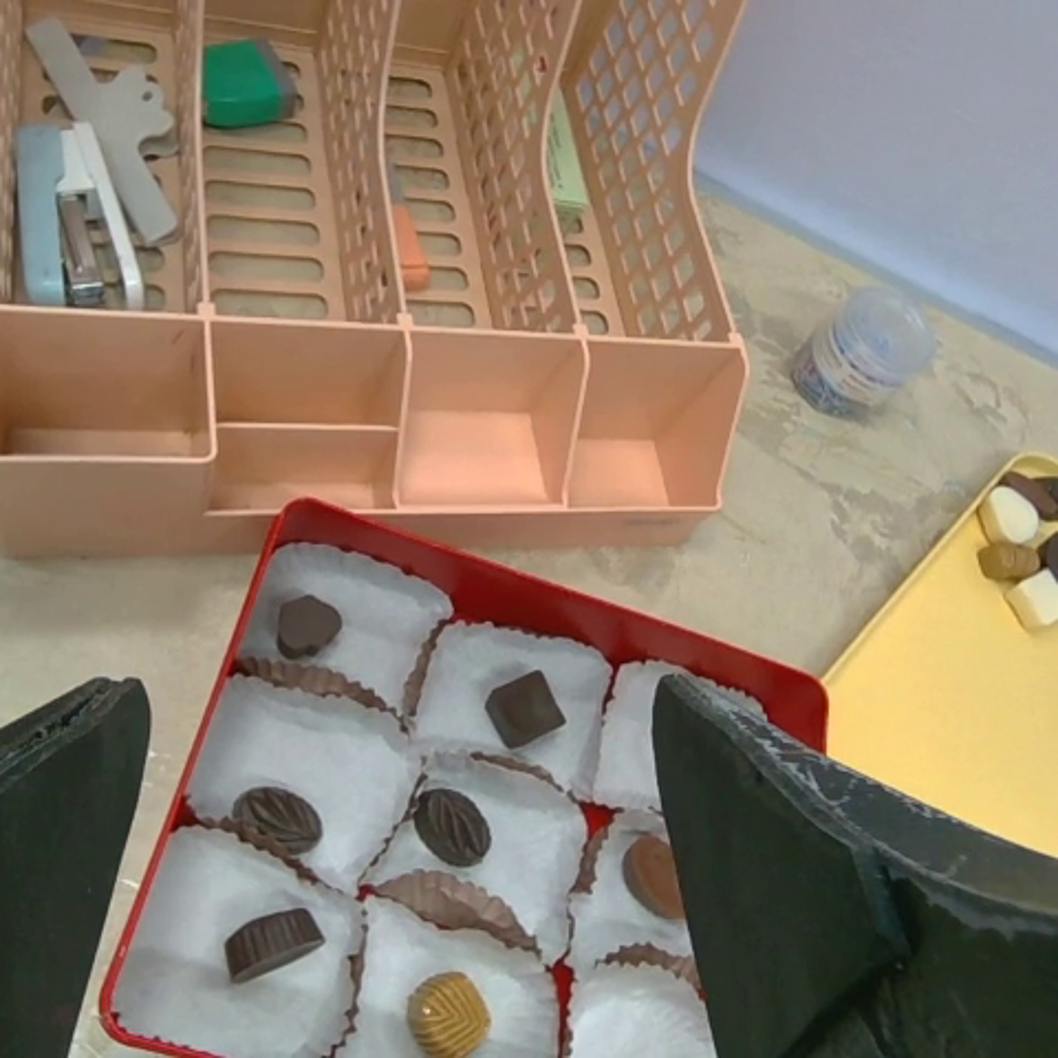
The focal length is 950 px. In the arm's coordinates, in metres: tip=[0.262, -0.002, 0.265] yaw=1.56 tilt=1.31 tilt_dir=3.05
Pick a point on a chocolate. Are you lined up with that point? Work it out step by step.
Chocolate: pixel (272, 937)
Spot straight below the gripper: (249, 880)
Error right in the image ≈ 0.009 m
Error up in the image ≈ -0.020 m
Image right, in the arm's axes = (cos(yaw), sin(yaw)) = (cos(1.56), sin(1.56)) = (0.011, 1.000)
Image up, in the arm's axes = (-sin(yaw), cos(yaw)) = (-1.000, 0.011)
Move = error right × image right + error up × image up = 0.009 × (0.011, 1.000) + (-0.020) × (-1.000, 0.011) = (0.020, 0.009) m
Goal = tip + move = (0.262, -0.002) + (0.020, 0.009) = (0.282, 0.007) m
Distance to move = √(0.020² + 0.009²) = 0.022 m
Lined up (within 0.02 m)? 0.022 ≥ 0.02, so no
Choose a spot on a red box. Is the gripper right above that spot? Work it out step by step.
Red box: pixel (499, 596)
Spot straight below the gripper: (249, 880)
Error right in the image ≈ 0.093 m
Error up in the image ≈ 0.116 m
Image right, in the arm's axes = (cos(yaw), sin(yaw)) = (cos(1.56), sin(1.56)) = (0.011, 1.000)
Image up, in the arm's axes = (-sin(yaw), cos(yaw)) = (-1.000, 0.011)
Move = error right × image right + error up × image up = 0.093 × (0.011, 1.000) + 0.116 × (-1.000, 0.011) = (-0.115, 0.094) m
Goal = tip + move = (0.262, -0.002) + (-0.115, 0.094) = (0.147, 0.092) m
Distance to move = √((-0.115)² + 0.094²) = 0.149 m
Lined up (within 0.02 m)? 0.149 ≥ 0.02, so no
